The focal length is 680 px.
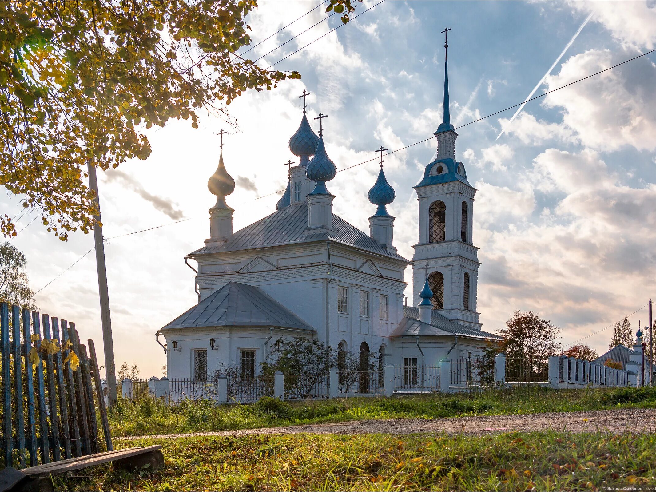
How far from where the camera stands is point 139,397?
17.4m

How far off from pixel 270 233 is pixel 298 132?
24.4 ft

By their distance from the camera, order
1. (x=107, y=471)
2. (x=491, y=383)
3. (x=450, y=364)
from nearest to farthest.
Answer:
(x=107, y=471), (x=491, y=383), (x=450, y=364)

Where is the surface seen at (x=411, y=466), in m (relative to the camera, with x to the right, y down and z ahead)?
(0.70, 1.86, 5.72)

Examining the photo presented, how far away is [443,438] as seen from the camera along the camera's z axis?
6.55 meters

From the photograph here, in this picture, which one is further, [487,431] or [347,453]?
[487,431]

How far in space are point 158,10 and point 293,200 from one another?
2692cm

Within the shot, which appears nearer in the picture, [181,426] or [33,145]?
[33,145]

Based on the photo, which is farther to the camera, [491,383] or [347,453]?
[491,383]

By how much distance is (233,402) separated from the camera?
73.4 feet

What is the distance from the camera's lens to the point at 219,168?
104ft

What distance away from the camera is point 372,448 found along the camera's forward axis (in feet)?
21.7

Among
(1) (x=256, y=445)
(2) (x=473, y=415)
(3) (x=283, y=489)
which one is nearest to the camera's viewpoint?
(3) (x=283, y=489)

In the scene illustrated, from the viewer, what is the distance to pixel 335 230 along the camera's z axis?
2949 cm

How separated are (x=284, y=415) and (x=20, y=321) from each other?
9.31 metres

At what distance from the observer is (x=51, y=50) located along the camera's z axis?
7.65m

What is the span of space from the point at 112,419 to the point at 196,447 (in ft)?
23.9

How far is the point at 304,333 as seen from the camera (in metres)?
27.0

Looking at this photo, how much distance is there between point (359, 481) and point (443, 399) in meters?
14.4

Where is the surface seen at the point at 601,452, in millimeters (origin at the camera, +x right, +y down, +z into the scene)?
(2237, 1690, 5573)

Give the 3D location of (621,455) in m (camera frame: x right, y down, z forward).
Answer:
(2.32, 1.66, 5.38)

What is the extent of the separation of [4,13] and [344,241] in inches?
911

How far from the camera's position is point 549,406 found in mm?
14015
